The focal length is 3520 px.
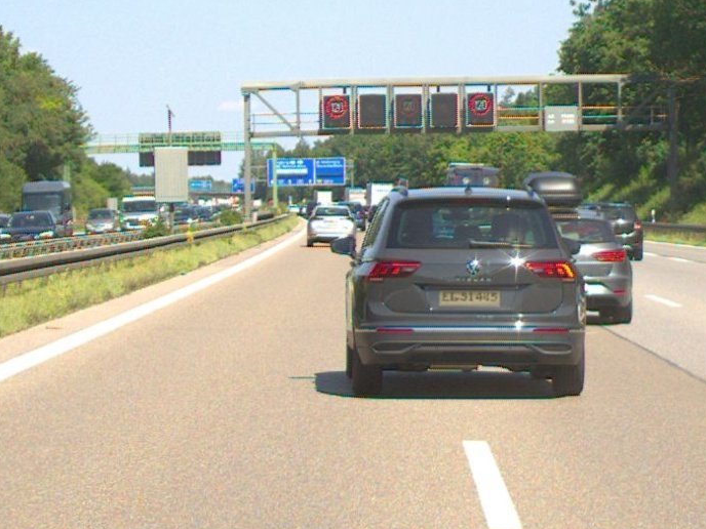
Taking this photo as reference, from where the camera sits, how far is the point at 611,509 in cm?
1730

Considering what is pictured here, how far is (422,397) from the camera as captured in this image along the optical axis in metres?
26.3

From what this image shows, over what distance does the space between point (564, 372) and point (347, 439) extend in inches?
164

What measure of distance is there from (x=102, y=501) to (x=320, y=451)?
3602 mm

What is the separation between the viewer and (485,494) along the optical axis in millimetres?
18021

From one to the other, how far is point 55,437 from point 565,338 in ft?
15.1

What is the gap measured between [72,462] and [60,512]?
3.11 meters

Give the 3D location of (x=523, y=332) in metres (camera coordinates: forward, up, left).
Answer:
(24.99, -0.48, -1.21)

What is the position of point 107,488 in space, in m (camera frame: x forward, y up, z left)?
(18.34, -1.16, 1.28)

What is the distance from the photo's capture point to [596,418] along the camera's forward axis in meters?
24.0

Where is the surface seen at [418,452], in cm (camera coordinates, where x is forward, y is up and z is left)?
(2093, -111, -39)

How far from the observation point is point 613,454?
2080cm

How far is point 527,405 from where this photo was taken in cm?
2562

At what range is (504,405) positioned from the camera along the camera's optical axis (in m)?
25.6

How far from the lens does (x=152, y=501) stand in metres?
17.6

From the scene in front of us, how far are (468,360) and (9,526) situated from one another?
30.8 ft

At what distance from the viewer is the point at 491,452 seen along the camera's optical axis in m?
20.9
